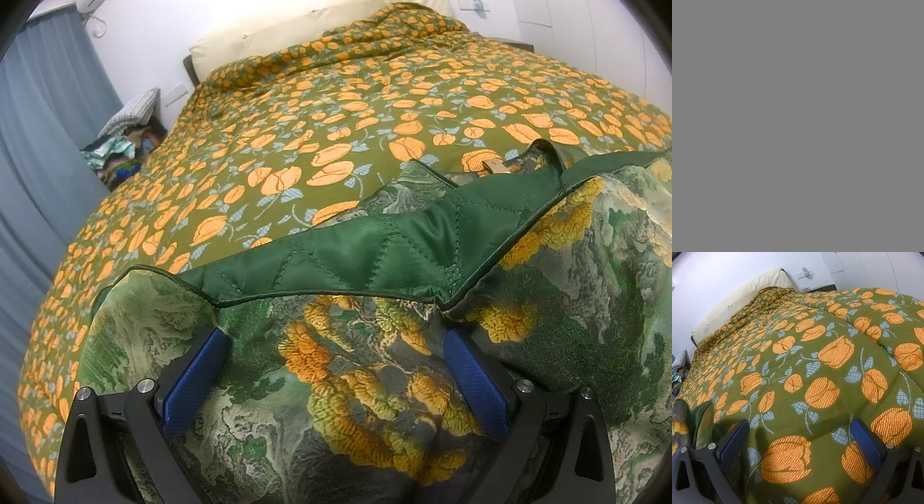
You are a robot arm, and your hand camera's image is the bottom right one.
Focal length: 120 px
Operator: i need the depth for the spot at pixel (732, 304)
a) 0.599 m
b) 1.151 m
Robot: b
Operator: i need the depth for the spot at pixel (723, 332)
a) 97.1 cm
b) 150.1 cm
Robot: a
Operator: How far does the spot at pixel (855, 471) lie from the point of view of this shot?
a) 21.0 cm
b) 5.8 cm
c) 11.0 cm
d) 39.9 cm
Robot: b
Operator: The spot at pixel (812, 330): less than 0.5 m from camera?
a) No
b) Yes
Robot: b
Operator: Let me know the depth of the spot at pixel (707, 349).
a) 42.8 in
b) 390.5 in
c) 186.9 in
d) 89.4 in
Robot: a
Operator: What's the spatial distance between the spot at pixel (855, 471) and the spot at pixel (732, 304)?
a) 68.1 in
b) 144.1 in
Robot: a
